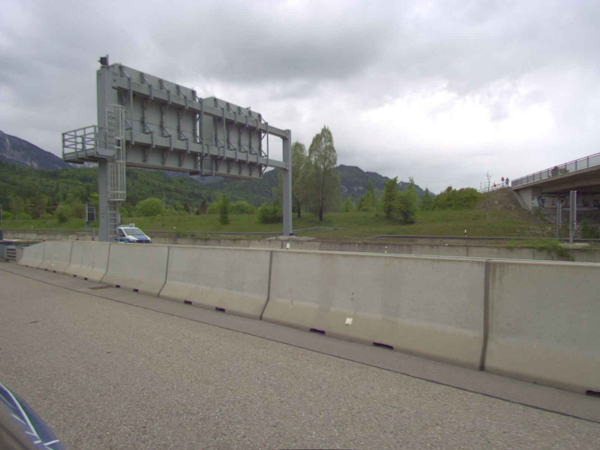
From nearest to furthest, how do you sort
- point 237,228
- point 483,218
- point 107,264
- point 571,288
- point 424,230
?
point 571,288, point 107,264, point 424,230, point 483,218, point 237,228

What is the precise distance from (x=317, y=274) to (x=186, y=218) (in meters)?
78.7

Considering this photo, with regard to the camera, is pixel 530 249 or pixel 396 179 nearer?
pixel 530 249

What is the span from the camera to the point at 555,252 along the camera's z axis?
19.8m

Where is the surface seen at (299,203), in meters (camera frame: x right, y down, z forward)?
(0.01, -3.35, 59.19)

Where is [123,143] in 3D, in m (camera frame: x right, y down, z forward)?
(-8.62, -3.89, 18.77)

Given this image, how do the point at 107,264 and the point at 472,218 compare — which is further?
the point at 472,218

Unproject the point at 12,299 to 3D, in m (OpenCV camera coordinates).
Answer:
(-6.34, 1.61, 8.60)

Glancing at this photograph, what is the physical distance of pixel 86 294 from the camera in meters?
9.27

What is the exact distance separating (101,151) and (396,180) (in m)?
47.6

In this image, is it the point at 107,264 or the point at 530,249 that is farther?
the point at 530,249

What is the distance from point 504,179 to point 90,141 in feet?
217

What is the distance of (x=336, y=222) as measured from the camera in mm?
59757

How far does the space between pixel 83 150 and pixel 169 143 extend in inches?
164

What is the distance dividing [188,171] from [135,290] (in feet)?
49.5

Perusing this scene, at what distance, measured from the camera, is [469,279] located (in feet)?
13.5

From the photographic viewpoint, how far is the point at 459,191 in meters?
65.0

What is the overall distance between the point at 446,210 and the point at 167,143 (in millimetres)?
52615

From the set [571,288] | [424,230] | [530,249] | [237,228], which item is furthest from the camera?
[237,228]

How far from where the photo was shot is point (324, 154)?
57.2 metres

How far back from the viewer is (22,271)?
1571 cm

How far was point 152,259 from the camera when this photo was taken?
921 centimetres

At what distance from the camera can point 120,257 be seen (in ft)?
34.8
